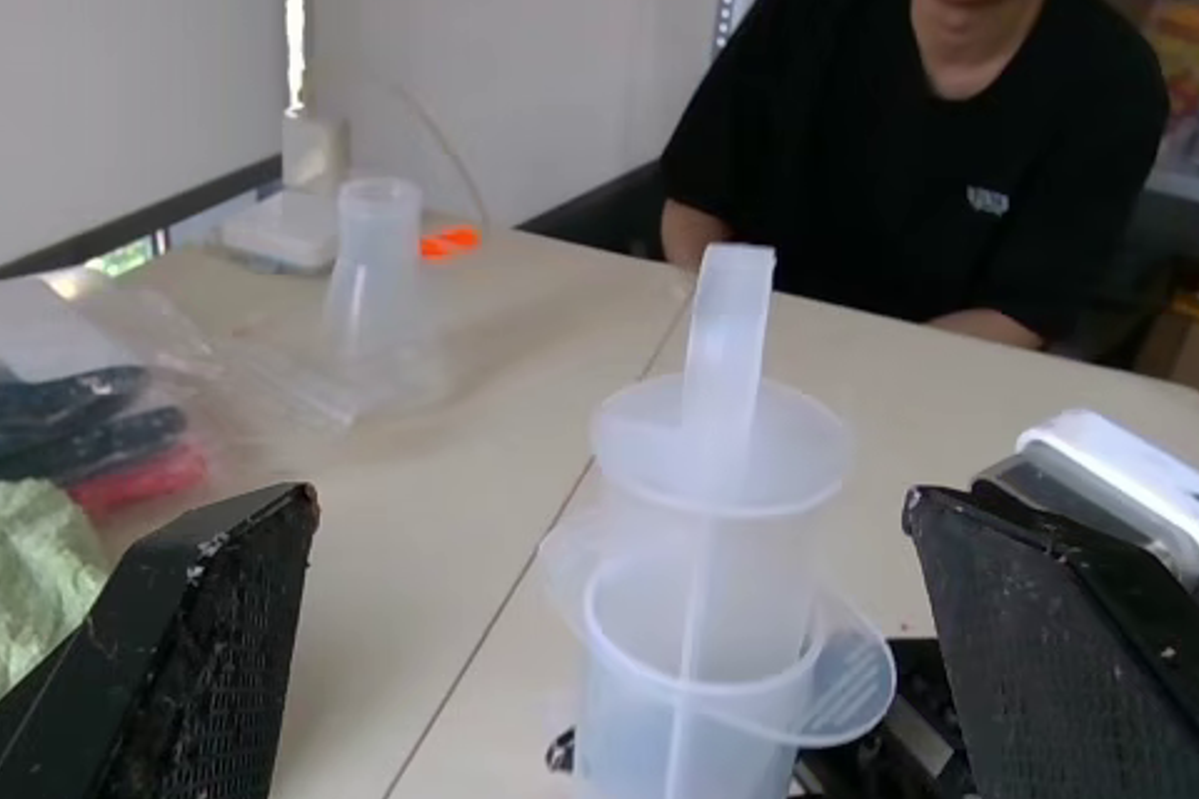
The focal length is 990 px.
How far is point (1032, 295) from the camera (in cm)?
101.3
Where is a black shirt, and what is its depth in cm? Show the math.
Position in the image: (907, 203)
Edge pixels: (704, 79), (1145, 179)
Apparent size = √((1145 - 704)² + (179 - 79)²) = 452 px
Actual size ≈ 45.2 cm
Depth = focal length · actual size / apparent size = 990 · 45.2 / 452 = 99.0 cm
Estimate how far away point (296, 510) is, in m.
0.10
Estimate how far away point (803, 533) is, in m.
0.15
